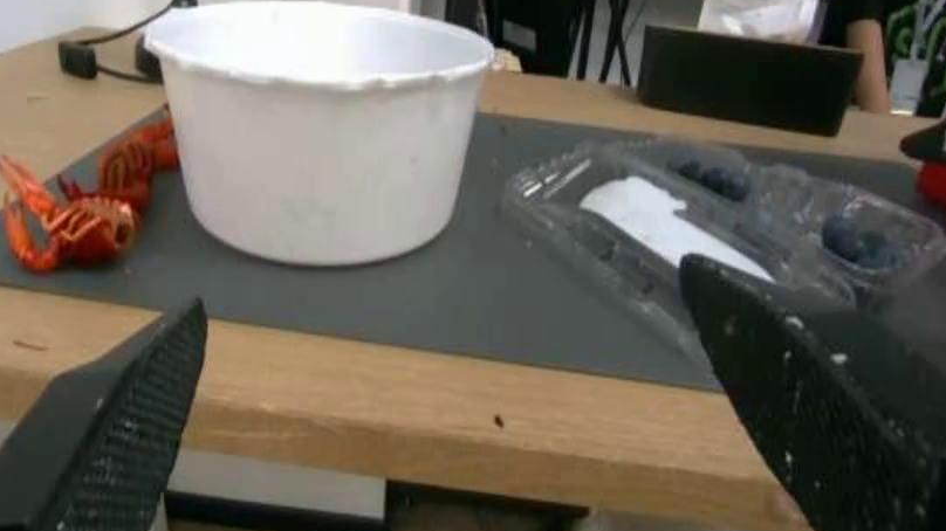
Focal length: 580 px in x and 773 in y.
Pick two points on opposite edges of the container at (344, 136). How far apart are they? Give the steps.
Real span: about 17.2 cm
Edges: (173, 119), (465, 149)
Apparent span = sqrt((465 - 173)^2 + (149 - 119)^2) = 294 px
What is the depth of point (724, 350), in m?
0.106
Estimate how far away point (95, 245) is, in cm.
31.2
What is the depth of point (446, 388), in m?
0.262
